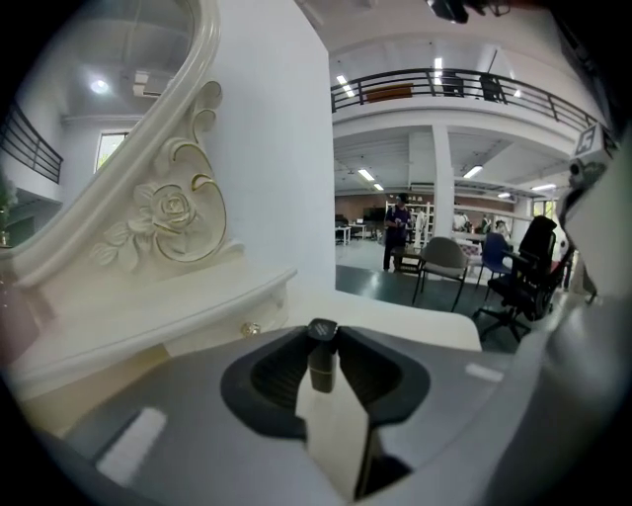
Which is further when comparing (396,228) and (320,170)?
(396,228)

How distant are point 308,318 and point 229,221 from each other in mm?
244

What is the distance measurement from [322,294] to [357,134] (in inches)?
113.72

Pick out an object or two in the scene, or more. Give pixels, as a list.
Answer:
- small dark makeup tube (320,358)

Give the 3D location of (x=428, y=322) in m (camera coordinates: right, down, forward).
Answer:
(0.182, 0.117, 0.199)

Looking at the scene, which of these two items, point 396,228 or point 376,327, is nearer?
point 376,327

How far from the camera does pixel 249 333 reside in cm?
15.6

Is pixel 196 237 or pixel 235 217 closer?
pixel 196 237

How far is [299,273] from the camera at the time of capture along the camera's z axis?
519mm

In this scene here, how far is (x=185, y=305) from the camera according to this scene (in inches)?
4.37

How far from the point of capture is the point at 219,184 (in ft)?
0.792

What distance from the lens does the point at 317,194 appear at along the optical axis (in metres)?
0.570

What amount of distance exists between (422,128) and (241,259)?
9.783 feet

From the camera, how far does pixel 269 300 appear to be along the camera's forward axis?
187 millimetres

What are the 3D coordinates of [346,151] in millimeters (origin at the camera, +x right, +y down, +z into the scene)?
(676, -2440, 3164)

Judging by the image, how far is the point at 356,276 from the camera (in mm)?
2459

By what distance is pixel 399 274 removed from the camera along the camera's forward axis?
243.0 centimetres

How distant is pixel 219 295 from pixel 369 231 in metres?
5.095
